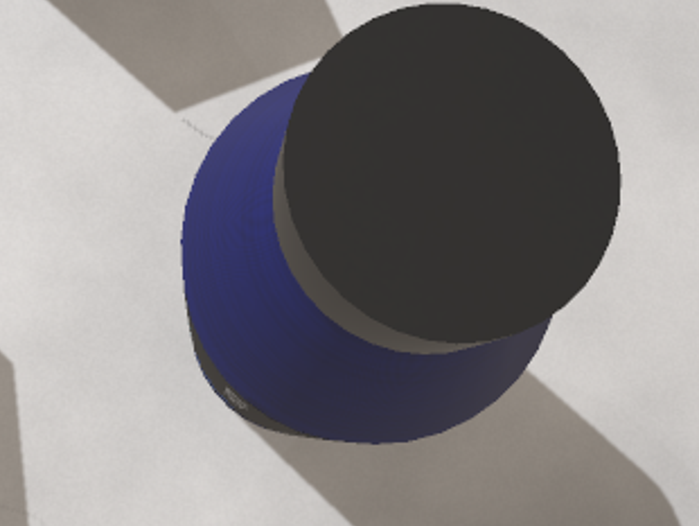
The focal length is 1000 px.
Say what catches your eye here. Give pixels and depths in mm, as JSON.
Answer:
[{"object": "bottle", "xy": [397, 226], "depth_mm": 85}]

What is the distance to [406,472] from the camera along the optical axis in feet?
0.70

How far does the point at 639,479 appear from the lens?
221 mm

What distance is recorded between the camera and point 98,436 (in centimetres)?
20.6

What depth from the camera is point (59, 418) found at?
205 millimetres

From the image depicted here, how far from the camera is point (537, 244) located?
3.40 inches

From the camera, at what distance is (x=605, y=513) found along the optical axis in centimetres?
21.8

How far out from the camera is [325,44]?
8.90 inches

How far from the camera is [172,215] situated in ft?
0.71
